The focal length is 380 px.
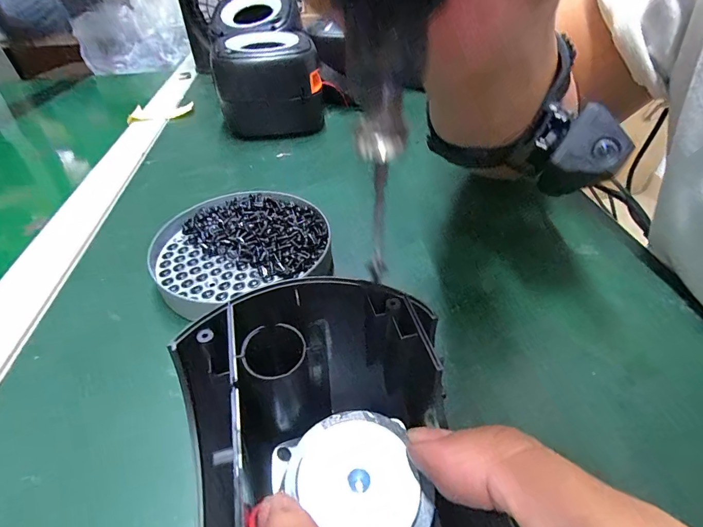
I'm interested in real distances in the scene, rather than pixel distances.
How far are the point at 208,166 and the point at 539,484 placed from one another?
35.8 cm

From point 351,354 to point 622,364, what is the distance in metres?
0.147

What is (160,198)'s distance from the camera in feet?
1.067

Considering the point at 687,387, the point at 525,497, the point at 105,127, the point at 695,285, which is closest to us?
the point at 525,497

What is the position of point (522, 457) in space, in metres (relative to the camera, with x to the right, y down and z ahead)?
(0.043, 0.049, 0.095)

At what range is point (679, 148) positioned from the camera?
206 millimetres

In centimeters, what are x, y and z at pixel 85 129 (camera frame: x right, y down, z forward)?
(-60.3, -30.2, 85.7)

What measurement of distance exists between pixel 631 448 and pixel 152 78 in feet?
2.989

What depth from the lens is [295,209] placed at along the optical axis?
10.50 inches

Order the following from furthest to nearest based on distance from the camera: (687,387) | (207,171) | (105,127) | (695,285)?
(105,127) > (207,171) > (695,285) > (687,387)

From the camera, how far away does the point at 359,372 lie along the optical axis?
16.0 centimetres

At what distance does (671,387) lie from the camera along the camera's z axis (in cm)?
18.8

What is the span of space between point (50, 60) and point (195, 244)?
0.906 meters

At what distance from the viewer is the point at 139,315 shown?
0.743ft

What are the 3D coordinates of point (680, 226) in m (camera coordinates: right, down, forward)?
(0.190, -0.021, 0.219)

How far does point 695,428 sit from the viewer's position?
0.171m

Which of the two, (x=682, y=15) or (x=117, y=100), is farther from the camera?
(x=117, y=100)

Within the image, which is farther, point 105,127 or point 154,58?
point 105,127

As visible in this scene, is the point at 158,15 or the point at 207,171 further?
the point at 158,15

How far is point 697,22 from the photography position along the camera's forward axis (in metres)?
0.189

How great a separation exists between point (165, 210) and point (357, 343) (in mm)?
228

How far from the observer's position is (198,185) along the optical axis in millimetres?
343
